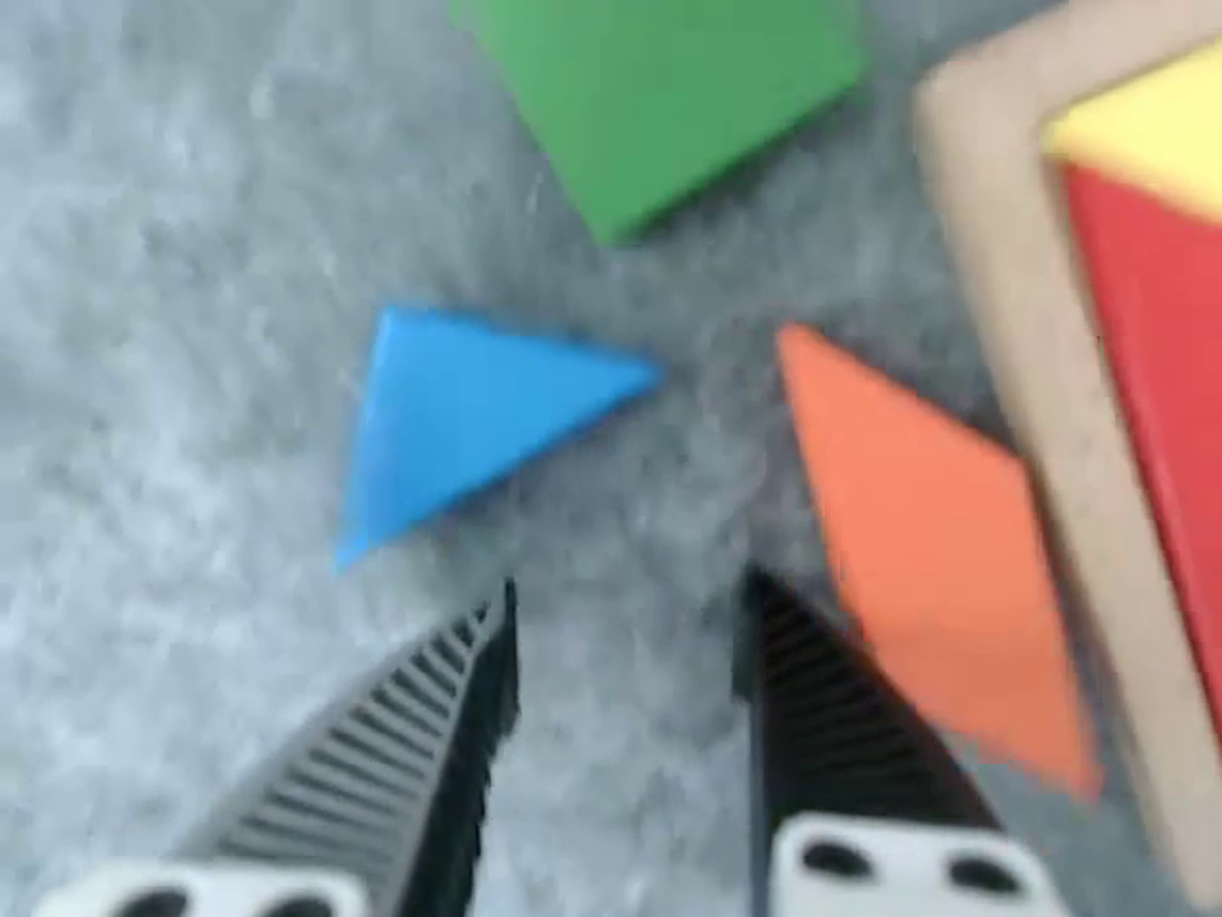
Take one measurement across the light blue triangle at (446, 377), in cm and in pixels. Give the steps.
Actual size ≈ 2.5 cm
Endpoints: (407, 308), (502, 476)
Size in pixels = √((502 - 407)² + (476 - 308)²) = 193 px
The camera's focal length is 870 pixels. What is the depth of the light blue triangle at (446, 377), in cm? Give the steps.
Depth = focal length × actual size / size in pixels = 870 × 2.5 / 193 = 11.3 cm
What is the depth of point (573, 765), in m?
0.139
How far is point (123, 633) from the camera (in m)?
0.136
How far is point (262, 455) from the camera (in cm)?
12.7
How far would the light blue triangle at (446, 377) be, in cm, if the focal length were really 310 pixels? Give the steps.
Depth = focal length × actual size / size in pixels = 310 × 2.5 / 193 = 4.0 cm
